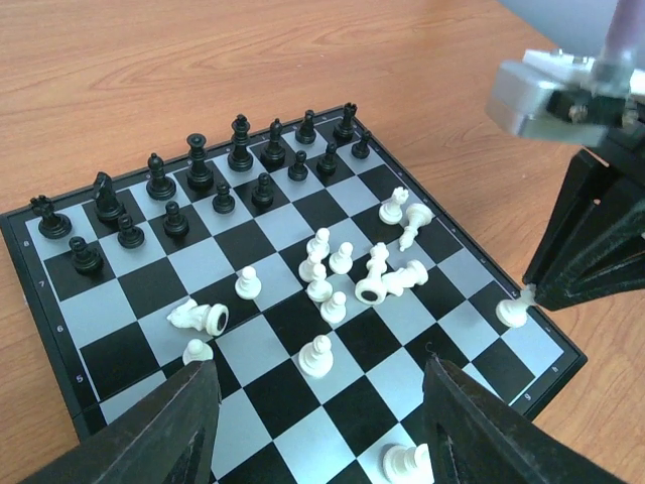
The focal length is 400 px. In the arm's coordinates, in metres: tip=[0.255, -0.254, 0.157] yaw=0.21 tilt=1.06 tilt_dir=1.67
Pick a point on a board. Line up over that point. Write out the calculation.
Board: at (289, 428)
Where the gripper would land: (271, 456)
Error right in the picture: about 0.008 m
Error up in the picture: about 0.014 m
Picture right, in the arm's axes = (cos(yaw), sin(yaw)) = (cos(0.21), sin(0.21)) = (0.978, 0.208)
Picture up, in the arm's axes = (-sin(yaw), cos(yaw)) = (-0.208, 0.978)
Move = error right * picture right + error up * picture up = 0.008 * (0.978, 0.208) + 0.014 * (-0.208, 0.978) = (0.005, 0.015) m
Goal = tip + move = (0.255, -0.254) + (0.005, 0.015) = (0.260, -0.239) m
Distance to move = sqrt(0.005^2 + 0.015^2) = 0.016 m
Lined up before moving (within 0.02 m)? 0.016 < 0.02, so yes
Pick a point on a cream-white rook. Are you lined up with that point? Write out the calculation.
Cream-white rook: at (419, 216)
Where the gripper would land: (271, 456)
Error right in the picture: about 0.095 m
Error up in the picture: about 0.157 m
Picture right, in the arm's axes = (cos(yaw), sin(yaw)) = (cos(0.21), sin(0.21)) = (0.978, 0.208)
Picture up, in the arm's axes = (-sin(yaw), cos(yaw)) = (-0.208, 0.978)
Move = error right * picture right + error up * picture up = 0.095 * (0.978, 0.208) + 0.157 * (-0.208, 0.978) = (0.060, 0.173) m
Goal = tip + move = (0.255, -0.254) + (0.060, 0.173) = (0.315, -0.081) m
Distance to move = sqrt(0.060^2 + 0.173^2) = 0.183 m
Lined up (within 0.02 m)? 0.183 >= 0.02, so no
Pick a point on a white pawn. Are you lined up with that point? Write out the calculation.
White pawn: at (390, 214)
Where the gripper would land: (271, 456)
Error right in the picture: about 0.074 m
Error up in the picture: about 0.160 m
Picture right, in the arm's axes = (cos(yaw), sin(yaw)) = (cos(0.21), sin(0.21)) = (0.978, 0.208)
Picture up, in the arm's axes = (-sin(yaw), cos(yaw)) = (-0.208, 0.978)
Move = error right * picture right + error up * picture up = 0.074 * (0.978, 0.208) + 0.160 * (-0.208, 0.978) = (0.039, 0.172) m
Goal = tip + move = (0.255, -0.254) + (0.039, 0.172) = (0.294, -0.082) m
Distance to move = sqrt(0.039^2 + 0.172^2) = 0.176 m
Lined up (within 0.02 m)? 0.176 >= 0.02, so no
